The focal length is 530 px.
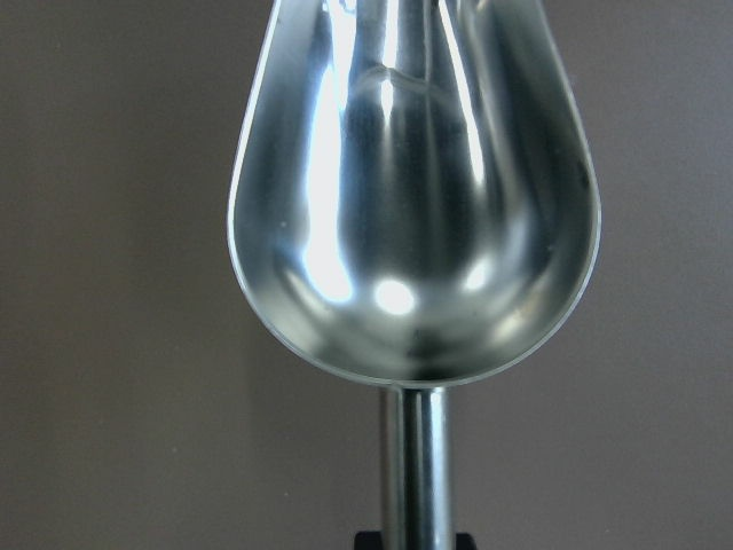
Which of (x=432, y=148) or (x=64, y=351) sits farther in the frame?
(x=64, y=351)

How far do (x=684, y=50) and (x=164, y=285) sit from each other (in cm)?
26.1

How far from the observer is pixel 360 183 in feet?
0.499

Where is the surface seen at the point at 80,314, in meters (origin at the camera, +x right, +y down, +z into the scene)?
(-0.135, 0.019, 0.250)

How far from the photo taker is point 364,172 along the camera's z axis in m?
0.153

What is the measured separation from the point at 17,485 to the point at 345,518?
15.9 centimetres

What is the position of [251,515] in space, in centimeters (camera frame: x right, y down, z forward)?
(-5.6, 11.5, 25.2)

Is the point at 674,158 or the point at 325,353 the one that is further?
the point at 674,158

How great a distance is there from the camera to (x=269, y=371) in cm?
24.9

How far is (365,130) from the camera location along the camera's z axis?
0.157 m

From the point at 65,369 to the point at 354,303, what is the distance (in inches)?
7.15

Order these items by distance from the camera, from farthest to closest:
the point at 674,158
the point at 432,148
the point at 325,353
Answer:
1. the point at 674,158
2. the point at 432,148
3. the point at 325,353

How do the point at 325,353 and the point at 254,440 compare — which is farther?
the point at 254,440

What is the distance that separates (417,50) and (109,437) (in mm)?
220

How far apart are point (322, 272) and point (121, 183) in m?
0.150

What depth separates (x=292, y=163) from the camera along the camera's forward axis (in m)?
0.152

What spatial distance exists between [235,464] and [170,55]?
19.3cm

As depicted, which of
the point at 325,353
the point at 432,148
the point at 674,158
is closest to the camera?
the point at 325,353

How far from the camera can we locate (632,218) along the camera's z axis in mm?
242

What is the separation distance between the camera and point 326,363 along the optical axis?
0.428 ft

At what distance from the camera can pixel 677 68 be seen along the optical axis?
0.784 ft

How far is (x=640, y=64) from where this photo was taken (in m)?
0.239

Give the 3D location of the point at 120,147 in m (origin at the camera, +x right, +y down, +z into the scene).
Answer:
(-0.114, -0.058, 0.245)
